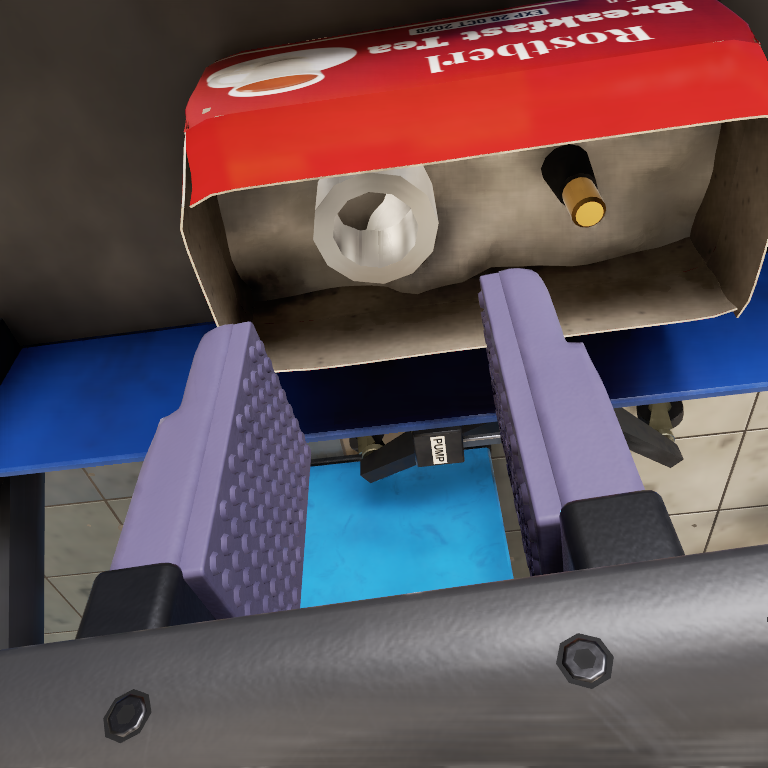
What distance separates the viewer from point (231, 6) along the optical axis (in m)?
0.188

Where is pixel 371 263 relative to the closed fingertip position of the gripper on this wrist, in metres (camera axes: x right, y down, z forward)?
(-0.004, -0.031, 0.049)

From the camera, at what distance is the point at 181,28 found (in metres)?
0.191

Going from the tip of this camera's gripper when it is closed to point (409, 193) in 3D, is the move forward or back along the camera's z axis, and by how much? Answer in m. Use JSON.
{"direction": "forward", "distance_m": 0.034}

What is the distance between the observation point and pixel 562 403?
89mm

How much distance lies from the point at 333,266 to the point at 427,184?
0.033 m

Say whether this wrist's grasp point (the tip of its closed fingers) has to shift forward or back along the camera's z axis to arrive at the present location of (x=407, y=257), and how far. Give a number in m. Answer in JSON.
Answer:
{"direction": "forward", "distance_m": 0.047}

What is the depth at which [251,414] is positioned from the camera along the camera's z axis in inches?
4.32

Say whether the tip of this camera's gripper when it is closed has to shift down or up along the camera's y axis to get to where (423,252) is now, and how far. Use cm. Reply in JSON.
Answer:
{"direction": "up", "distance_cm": 3.3}

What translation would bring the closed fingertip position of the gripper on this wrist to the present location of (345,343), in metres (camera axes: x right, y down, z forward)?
(-0.011, -0.009, 0.054)

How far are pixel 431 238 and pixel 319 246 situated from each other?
0.029 metres

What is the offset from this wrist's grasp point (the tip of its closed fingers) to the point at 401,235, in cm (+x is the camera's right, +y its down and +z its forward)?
(0.5, -3.9, 5.5)

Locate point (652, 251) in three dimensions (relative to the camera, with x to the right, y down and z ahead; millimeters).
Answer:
(81, -40, 202)

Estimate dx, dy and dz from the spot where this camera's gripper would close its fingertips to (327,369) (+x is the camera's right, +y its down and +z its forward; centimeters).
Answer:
(-2.0, -0.3, 10.3)

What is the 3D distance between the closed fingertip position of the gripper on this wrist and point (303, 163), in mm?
49

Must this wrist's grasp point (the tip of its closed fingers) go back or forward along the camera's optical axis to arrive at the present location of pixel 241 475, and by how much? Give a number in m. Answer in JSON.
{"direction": "back", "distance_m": 0.030}

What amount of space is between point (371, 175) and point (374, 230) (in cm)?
3.2

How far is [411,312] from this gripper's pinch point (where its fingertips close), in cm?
6.8

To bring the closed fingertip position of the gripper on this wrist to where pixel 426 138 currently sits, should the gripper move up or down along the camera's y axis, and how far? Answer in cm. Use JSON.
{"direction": "up", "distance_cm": 5.0}

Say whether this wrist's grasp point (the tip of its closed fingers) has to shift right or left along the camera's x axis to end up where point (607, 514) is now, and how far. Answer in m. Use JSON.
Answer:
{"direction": "right", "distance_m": 0.025}
